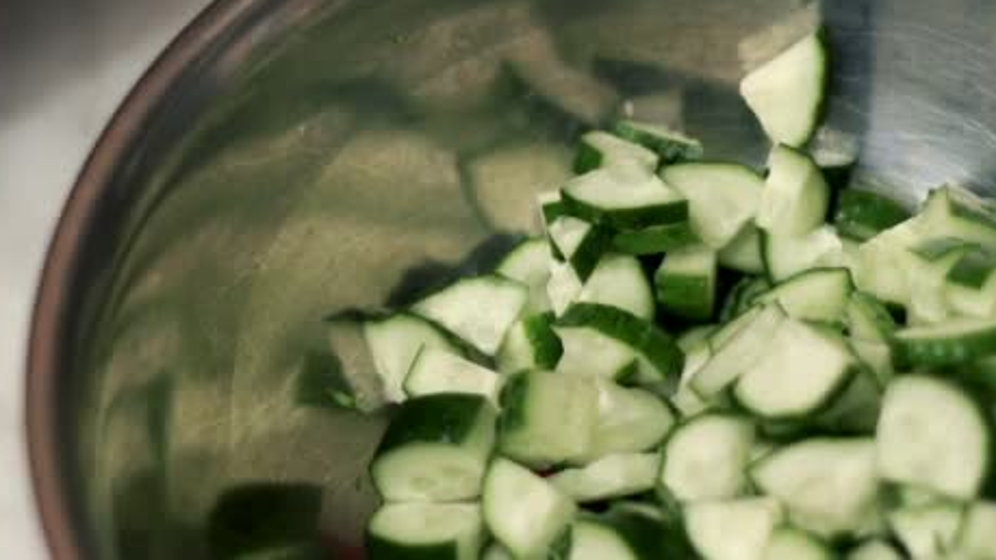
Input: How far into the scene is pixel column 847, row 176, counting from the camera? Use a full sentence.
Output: Measured from the camera, pixel column 847, row 176 is 550 mm away.
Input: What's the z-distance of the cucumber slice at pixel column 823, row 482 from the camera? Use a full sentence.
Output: Measured from the camera, the cucumber slice at pixel column 823, row 482 is 476 mm away.
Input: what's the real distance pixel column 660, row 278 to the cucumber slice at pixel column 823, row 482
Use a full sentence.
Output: Measured point to point, pixel column 660, row 278 and the cucumber slice at pixel column 823, row 482 are 70 mm apart.
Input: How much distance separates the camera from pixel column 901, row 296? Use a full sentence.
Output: The distance between the camera and pixel column 901, row 296 comes out to 515 mm.
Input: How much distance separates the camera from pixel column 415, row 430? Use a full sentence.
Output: The camera sees pixel column 415, row 430 at a depth of 505 mm.
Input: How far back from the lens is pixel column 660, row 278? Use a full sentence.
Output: The depth of pixel column 660, row 278 is 526 mm.
